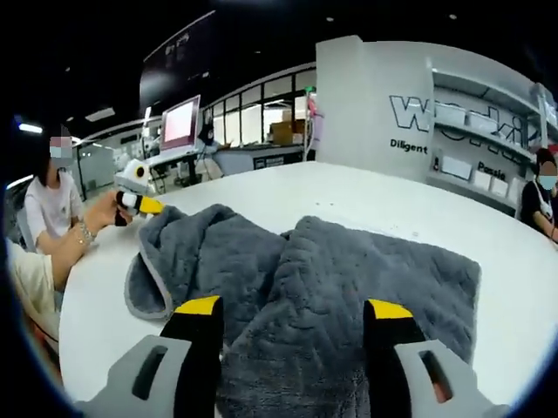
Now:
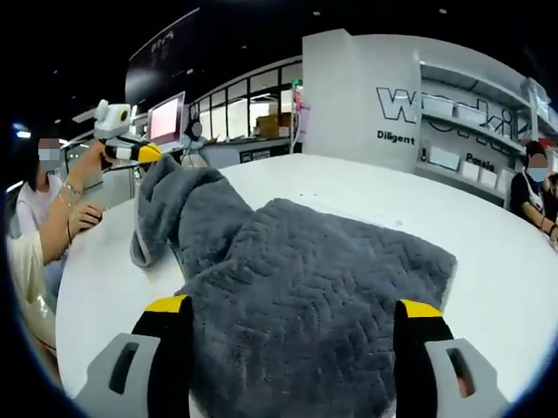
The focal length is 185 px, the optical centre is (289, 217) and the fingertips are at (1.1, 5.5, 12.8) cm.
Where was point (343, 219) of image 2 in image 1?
[372, 234]
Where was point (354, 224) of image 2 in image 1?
[384, 239]
